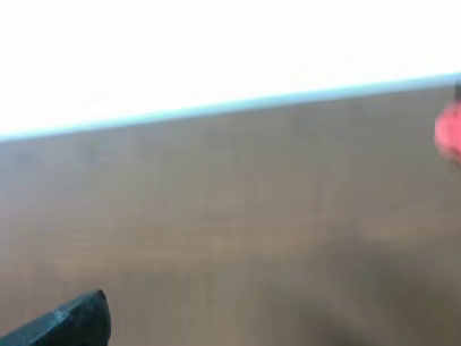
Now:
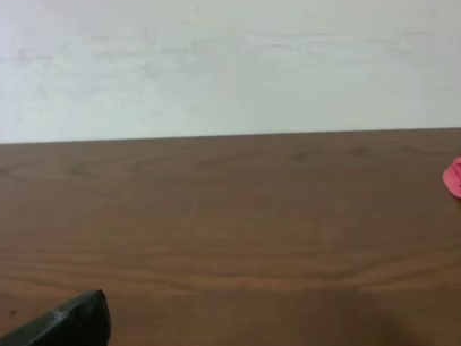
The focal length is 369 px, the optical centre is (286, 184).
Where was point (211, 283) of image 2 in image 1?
[232, 248]
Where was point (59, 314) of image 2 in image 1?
on the gripper
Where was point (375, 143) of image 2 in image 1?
[370, 99]
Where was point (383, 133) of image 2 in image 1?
[377, 87]
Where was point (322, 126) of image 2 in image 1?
[318, 86]
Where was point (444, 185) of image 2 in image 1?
[436, 137]
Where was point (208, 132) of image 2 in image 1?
[210, 103]
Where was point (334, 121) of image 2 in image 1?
[329, 81]
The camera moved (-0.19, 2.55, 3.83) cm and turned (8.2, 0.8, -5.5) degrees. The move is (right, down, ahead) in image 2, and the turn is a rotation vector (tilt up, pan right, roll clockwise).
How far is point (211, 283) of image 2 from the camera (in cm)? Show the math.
Same point in image 1: (232, 248)
Lens distortion: small
Without the rotation = (232, 248) rotated by (-8.2, -0.8, 5.5) degrees = (216, 298)
Parallax in y = 298 − 283 = 15 px
Pixels from centre = 298 − 184 = 114 px
Depth = (focal length × move down − pixels from centre × move ahead) / parallax = (369 × 2.55 − 114 × 3.83) / 15 = (940.95 − 436.62) / 15 = 504.33 / 15 = 33.6 cm
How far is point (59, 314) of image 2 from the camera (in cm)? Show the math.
Same point in image 1: it moves with the camera, so can't triangulate
Depth ≈ 7.7 cm
